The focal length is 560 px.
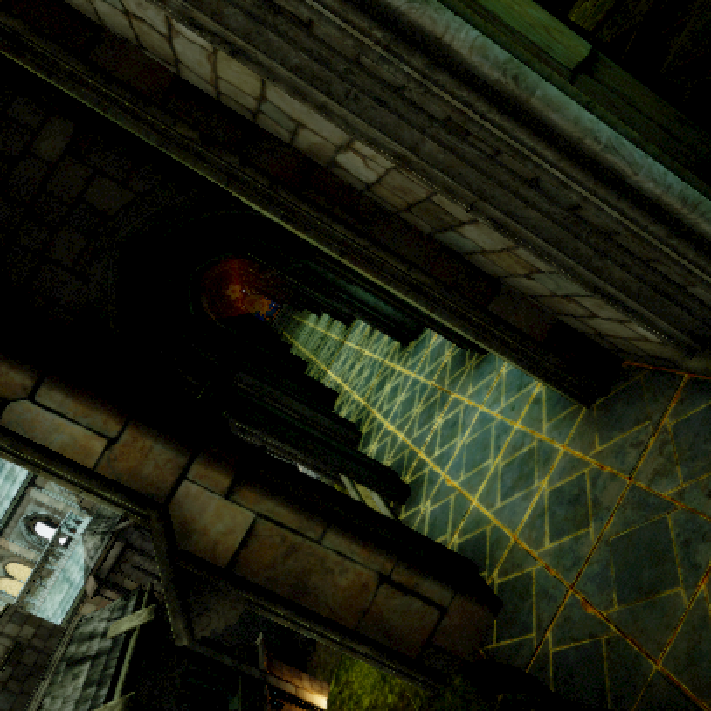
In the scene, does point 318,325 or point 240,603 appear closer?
point 240,603

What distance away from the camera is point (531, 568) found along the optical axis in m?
5.33

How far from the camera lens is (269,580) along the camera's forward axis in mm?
4913

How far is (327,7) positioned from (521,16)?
167cm

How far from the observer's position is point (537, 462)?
6019 millimetres

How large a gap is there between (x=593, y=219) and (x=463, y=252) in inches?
53.2

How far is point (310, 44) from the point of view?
11.0 feet

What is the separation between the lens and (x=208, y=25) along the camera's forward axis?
336cm

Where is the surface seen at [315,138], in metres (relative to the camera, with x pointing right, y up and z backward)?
(-0.31, 1.66, -4.15)

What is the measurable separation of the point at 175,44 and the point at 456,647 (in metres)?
5.58

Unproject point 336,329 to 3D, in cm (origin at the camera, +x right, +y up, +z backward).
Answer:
(-68, 94, -1876)

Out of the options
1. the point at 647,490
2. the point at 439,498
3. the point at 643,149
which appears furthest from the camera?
the point at 439,498

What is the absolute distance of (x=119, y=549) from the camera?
2902 centimetres

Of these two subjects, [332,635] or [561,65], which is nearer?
[561,65]

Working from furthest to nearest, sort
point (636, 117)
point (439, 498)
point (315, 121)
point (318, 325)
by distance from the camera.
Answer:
point (318, 325) > point (439, 498) > point (636, 117) > point (315, 121)

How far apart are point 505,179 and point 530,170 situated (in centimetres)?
28

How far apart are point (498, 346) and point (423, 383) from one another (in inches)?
173

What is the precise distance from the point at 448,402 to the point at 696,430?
4228 mm

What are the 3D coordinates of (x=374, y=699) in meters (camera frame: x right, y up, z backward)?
(0.24, -4.63, -7.93)

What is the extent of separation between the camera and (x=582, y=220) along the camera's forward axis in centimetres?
387

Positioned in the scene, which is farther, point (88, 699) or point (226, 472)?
point (88, 699)

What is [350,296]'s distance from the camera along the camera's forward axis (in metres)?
10.8

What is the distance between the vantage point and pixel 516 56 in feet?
10.4
